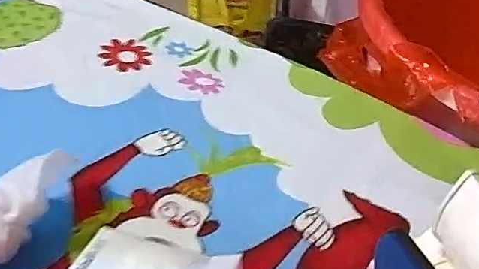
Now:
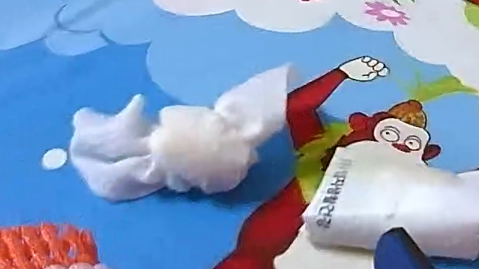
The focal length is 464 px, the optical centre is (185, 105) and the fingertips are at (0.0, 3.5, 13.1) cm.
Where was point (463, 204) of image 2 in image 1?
out of view
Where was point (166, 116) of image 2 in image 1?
out of view
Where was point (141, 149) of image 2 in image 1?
out of view
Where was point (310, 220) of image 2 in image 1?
out of view
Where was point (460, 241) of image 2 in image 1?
out of view
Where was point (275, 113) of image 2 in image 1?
[30, 198]
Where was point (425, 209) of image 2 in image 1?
out of view
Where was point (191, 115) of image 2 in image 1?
out of view
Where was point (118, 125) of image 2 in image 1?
out of view
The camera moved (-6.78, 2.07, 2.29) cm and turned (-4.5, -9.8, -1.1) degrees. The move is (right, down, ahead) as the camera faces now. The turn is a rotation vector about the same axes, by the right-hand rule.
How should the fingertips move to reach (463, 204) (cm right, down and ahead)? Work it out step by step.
In image 1: out of view, so can't triangulate
Depth ≈ 13.7 cm
Right of the camera ≈ 9.6 cm
Down from the camera ≈ 3.4 cm
Offset = (right, down, depth) − fingertips = (9.6, 3.4, 13.7) − (0.0, 3.5, 13.1) = (9.6, -0.1, 0.6) cm
Between the fingers? no
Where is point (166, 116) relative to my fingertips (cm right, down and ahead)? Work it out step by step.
In image 1: out of view, so can't triangulate
Depth ≈ 18.4 cm
Right of the camera = (x − centre x) × depth / focal length = (166 − 185) × 18.4 / 464 = -0.8 cm
Down from the camera = (y − centre y) × depth / focal length = (116 − 105) × 18.4 / 464 = 0.4 cm
Offset = (right, down, depth) − fingertips = (-0.8, 0.4, 18.4) − (0.0, 3.5, 13.1) = (-0.8, -3.1, 5.3) cm
Between the fingers? no
